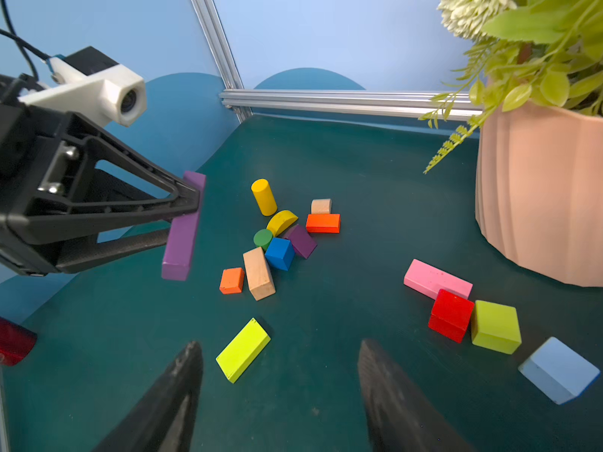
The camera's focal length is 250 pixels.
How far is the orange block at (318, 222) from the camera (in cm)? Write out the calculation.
Physical size ~ 5.2 cm
Opposite edges: (306, 222), (340, 223)
Apparent size = sqrt((340 - 306)**2 + (223 - 222)**2) = 34 px
Depth = focal length * physical size / apparent size = 250 * 5.2 / 34 = 38.2 cm
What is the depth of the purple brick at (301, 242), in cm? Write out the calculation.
Physical size ~ 4.7 cm
Opposite edges: (290, 228), (310, 253)
Apparent size = sqrt((310 - 290)**2 + (253 - 228)**2) = 32 px
Depth = focal length * physical size / apparent size = 250 * 4.7 / 32 = 36.7 cm
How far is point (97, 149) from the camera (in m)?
0.140
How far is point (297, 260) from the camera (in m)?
0.380
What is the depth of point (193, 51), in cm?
62.8
